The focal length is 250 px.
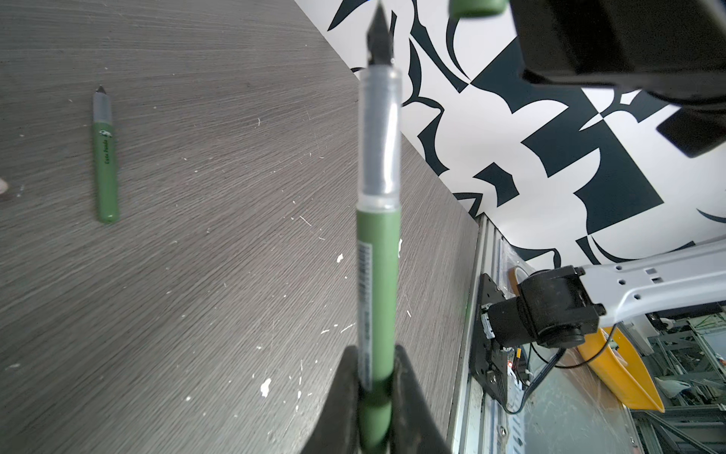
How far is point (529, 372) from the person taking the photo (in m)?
0.438

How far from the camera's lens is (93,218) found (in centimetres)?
18.0

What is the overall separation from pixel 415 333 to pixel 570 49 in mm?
307

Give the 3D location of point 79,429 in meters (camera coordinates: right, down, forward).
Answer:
(-0.155, 0.105, 0.135)

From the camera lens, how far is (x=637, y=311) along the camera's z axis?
29.2 centimetres

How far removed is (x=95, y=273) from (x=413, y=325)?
0.302 metres

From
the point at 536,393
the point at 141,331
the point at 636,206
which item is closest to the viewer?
the point at 141,331

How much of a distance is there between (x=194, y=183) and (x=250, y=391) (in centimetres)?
17.5

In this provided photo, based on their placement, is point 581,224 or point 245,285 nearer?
point 245,285

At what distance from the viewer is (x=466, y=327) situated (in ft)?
1.300

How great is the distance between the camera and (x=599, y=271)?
316 millimetres

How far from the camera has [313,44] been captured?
1.746 ft

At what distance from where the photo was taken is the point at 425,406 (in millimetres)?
67

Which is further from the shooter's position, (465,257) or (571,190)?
(571,190)

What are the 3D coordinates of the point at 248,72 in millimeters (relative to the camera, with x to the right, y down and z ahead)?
(-172, -194, 359)

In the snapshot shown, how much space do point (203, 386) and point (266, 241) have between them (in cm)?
11.9

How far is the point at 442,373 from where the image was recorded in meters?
0.321
